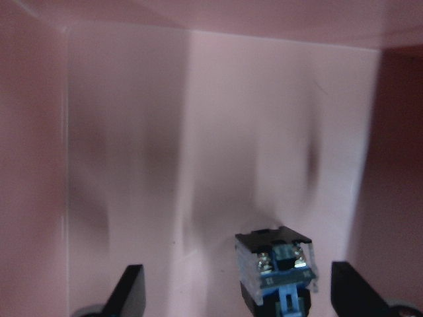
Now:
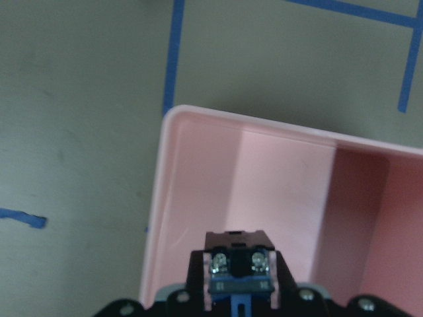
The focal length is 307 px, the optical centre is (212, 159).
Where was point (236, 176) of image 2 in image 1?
[188, 122]
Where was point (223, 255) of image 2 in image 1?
moved
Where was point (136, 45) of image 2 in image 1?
out of view
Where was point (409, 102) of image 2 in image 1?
out of view
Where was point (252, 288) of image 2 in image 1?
moved
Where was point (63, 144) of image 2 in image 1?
out of view
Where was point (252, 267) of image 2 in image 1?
moved
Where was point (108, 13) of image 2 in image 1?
out of view
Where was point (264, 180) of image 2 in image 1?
[241, 126]
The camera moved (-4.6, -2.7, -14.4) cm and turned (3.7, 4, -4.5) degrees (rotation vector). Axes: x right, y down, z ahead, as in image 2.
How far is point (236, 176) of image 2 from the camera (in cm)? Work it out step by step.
Same point in image 1: (188, 122)
Lens distortion: small
With the camera's turn undone = (188, 122) rotated by (-3.7, -4, 4.5) degrees = (169, 139)
Shift in x = 169 - 236 = -67 px
Pixels from centre = 169 - 212 = -43 px
Depth = (focal length * move right - pixels from centre * move ahead) / shift = (307 * (-4.6) - (-43) * (-14.4)) / (-67) = (-1412.2 - 619.2) / (-67) = -2031.4 / (-67) = 30.3 cm
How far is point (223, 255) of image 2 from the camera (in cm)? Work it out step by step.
Same point in image 1: it moved, so can't triangulate
Depth by eye ≈ 13.4 cm
